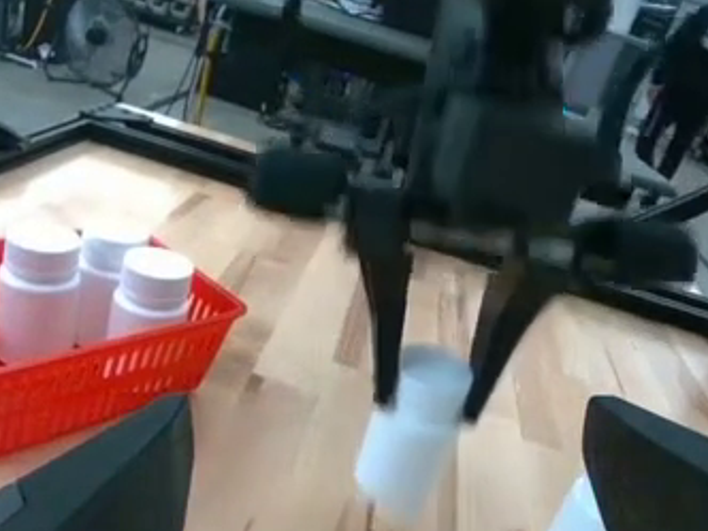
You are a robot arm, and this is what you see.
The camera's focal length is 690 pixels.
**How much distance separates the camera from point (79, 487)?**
7.1 centimeters

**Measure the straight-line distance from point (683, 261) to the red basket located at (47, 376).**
26.7 centimeters

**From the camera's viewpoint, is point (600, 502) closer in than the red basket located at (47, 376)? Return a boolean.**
true

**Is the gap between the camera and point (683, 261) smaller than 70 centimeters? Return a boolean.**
true

